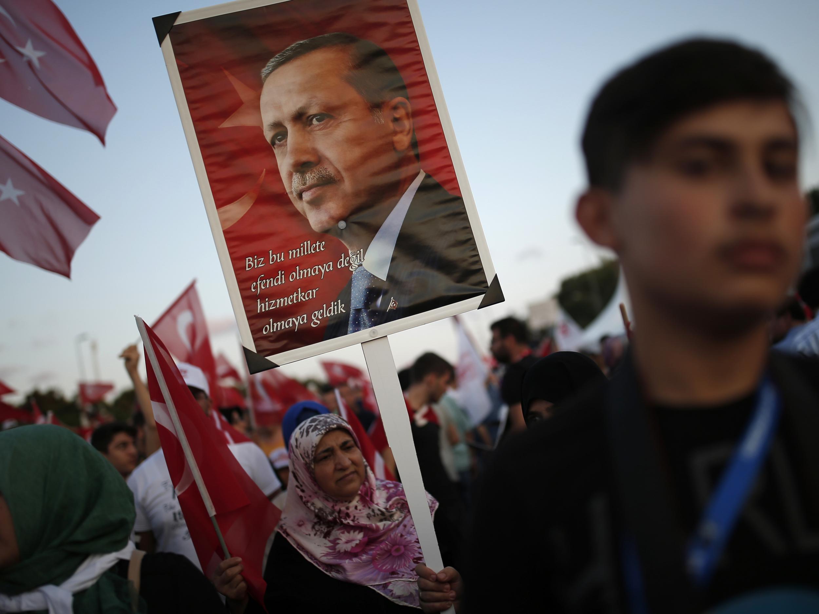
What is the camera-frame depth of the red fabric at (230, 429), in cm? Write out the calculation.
Edges: (212, 409), (249, 441)
Actual span parallel to the image plane ~ 37.6 cm
Apparent span = sqrt((249 - 212)**2 + (441 - 409)**2) = 49 px
Focal length ~ 640 px
Distance = focal length * actual span / apparent span = 640 * 37.6 / 49 = 491.1 cm
